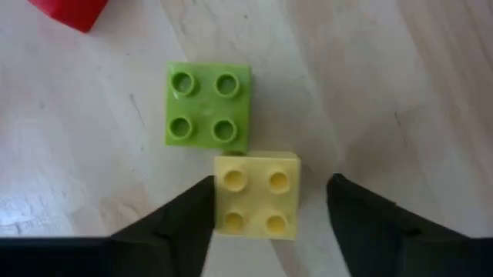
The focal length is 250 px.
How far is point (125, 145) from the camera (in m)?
0.117
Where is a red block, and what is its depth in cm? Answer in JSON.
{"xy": [75, 12], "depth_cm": 9.9}
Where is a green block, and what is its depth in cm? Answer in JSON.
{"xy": [208, 93], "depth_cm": 9.1}
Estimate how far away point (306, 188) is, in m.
0.113
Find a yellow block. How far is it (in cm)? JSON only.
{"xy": [257, 176], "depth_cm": 9.3}
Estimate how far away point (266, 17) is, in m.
0.107
